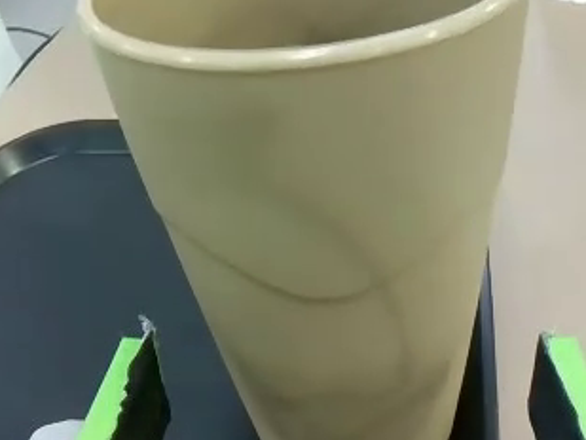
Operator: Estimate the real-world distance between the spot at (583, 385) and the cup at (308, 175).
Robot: 6.1cm
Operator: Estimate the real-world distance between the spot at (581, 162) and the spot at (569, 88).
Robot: 7.0cm
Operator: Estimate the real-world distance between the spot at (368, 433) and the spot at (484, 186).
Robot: 7.8cm
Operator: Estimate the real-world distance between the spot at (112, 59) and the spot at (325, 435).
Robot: 11.1cm
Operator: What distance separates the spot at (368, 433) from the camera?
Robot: 17.2cm
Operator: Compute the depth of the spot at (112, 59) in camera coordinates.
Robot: 10.5cm
